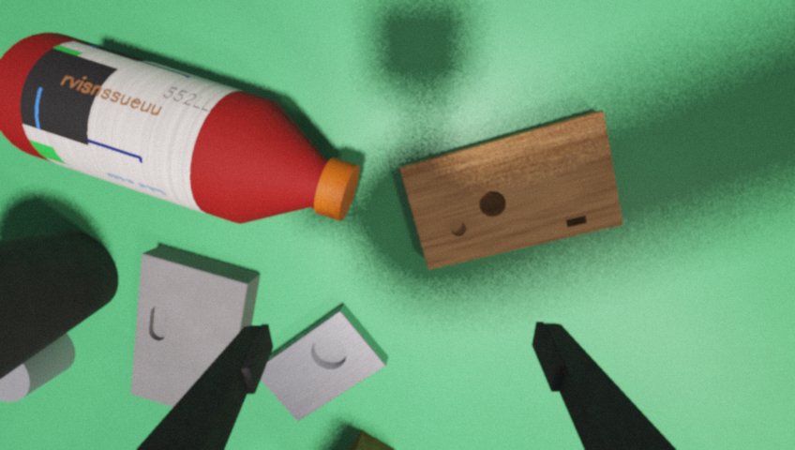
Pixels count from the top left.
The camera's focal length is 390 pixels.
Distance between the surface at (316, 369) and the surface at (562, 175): 19.0 centimetres
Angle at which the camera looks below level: 75°
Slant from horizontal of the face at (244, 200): 41°
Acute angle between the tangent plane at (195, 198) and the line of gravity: 54°
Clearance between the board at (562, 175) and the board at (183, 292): 10.8 centimetres
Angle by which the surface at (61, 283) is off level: 83°
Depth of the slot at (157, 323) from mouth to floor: 0.4 centimetres
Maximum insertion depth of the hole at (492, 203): 1.2 centimetres
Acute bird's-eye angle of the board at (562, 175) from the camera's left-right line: 16°
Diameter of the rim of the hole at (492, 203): 1.4 centimetres
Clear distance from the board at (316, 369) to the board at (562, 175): 6.1 centimetres
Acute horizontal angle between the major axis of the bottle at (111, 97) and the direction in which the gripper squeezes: 18°
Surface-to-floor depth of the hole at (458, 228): 0.3 centimetres
